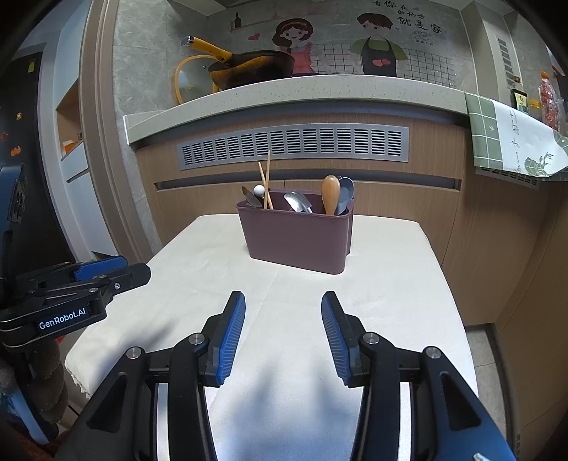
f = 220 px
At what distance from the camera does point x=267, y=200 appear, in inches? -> Approx. 15.5 inches.
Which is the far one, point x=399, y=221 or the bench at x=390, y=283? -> Point x=399, y=221.
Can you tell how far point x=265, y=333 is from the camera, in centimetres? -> Approx. 25.8 centimetres.
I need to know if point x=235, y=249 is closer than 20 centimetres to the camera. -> No.
